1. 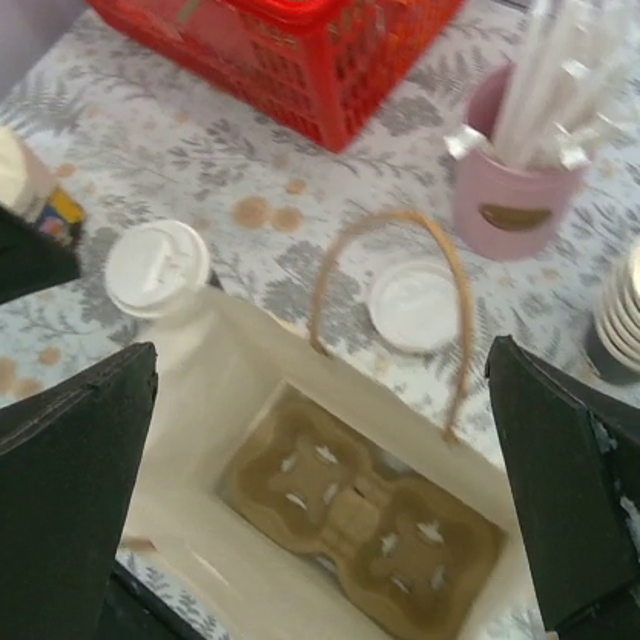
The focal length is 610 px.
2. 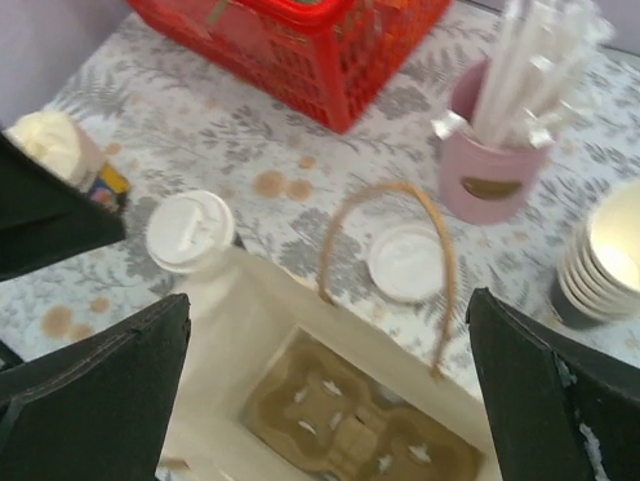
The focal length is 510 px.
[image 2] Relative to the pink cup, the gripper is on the left.
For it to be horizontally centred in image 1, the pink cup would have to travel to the left.
